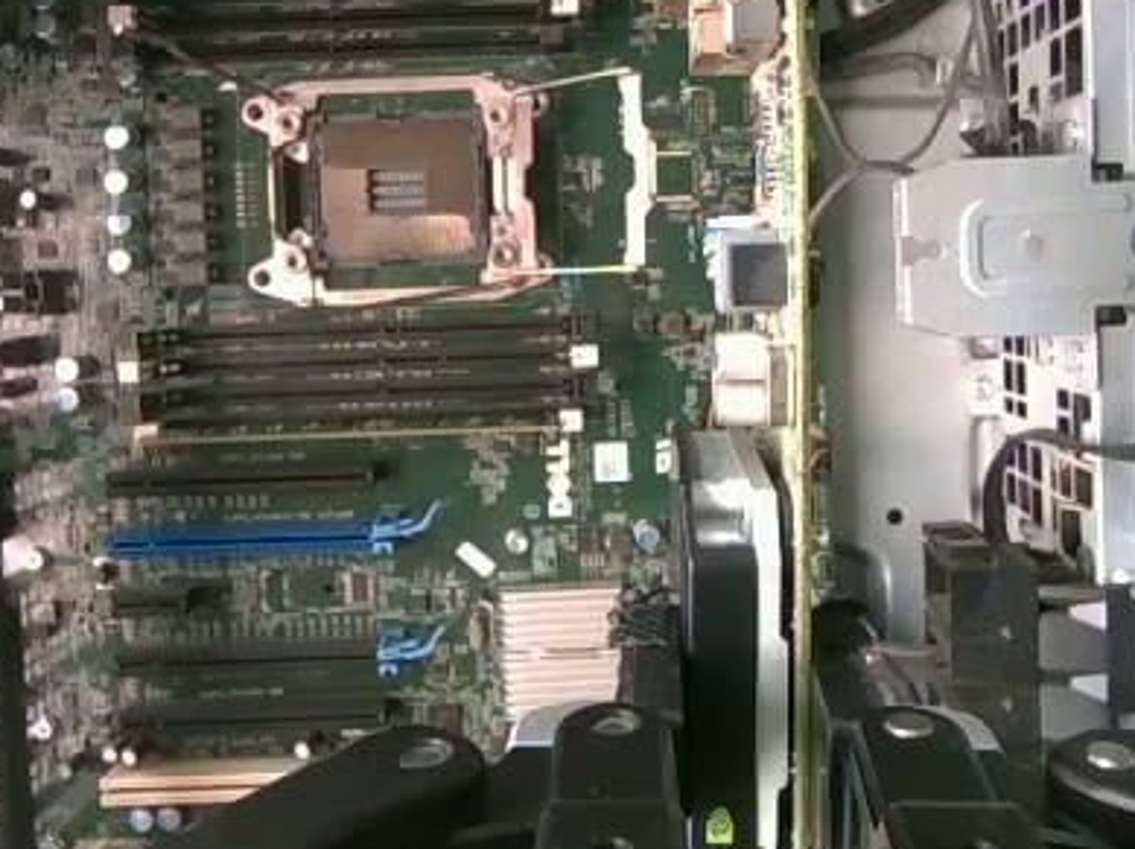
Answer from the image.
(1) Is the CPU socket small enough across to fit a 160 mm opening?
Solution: yes
